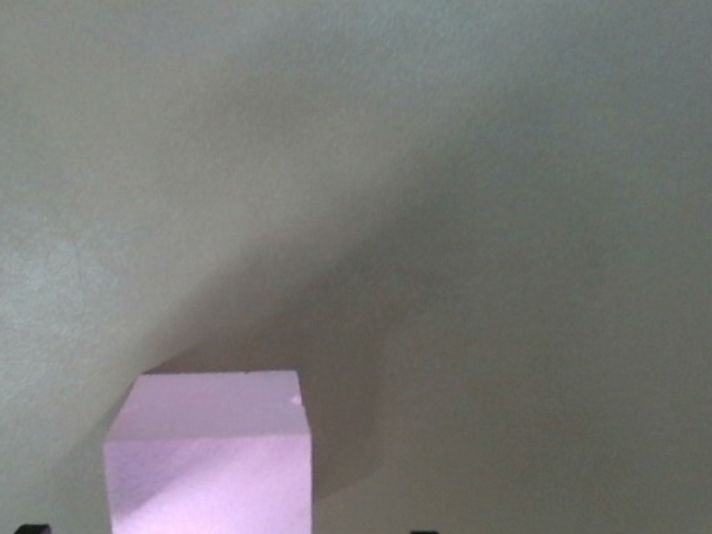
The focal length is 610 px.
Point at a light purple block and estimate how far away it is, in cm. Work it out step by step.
Position in the image: (206, 450)
Endpoints: (109, 500), (310, 494)
Size in pixels = sqrt((310 - 109)**2 + (500 - 494)**2) = 201 px
Real size ~ 5.8 cm
Distance = focal length * real size / size in pixels = 610 * 5.8 / 201 = 17.6 cm
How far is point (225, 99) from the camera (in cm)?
21.0
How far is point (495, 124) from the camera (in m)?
0.219
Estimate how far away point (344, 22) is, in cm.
20.7
